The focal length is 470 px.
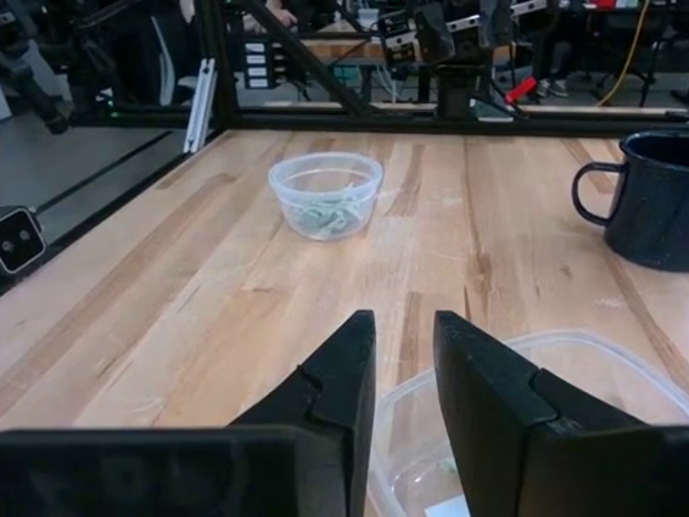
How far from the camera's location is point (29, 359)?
0.329 m

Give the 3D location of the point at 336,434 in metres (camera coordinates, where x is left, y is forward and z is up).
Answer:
(0.001, 0.058, -0.022)

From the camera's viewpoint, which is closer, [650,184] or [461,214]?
[650,184]

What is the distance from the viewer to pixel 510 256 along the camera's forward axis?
1.339ft

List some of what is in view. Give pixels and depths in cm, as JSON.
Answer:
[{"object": "black mug", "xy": [673, 201], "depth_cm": 35.2}]

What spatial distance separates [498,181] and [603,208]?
4.77 inches

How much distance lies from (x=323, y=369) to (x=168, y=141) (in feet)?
2.451

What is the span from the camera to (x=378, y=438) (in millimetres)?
258

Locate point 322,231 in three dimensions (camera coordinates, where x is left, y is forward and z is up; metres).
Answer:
(0.020, 0.444, 0.025)

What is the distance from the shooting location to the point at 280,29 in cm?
70.1

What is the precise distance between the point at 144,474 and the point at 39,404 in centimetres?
32.0

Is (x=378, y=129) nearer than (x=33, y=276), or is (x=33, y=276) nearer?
(x=33, y=276)

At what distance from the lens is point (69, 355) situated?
0.332 m

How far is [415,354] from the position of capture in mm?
313

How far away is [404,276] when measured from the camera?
0.391 m

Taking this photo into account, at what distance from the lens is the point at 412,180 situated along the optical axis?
568 mm

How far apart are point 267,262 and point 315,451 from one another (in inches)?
15.21
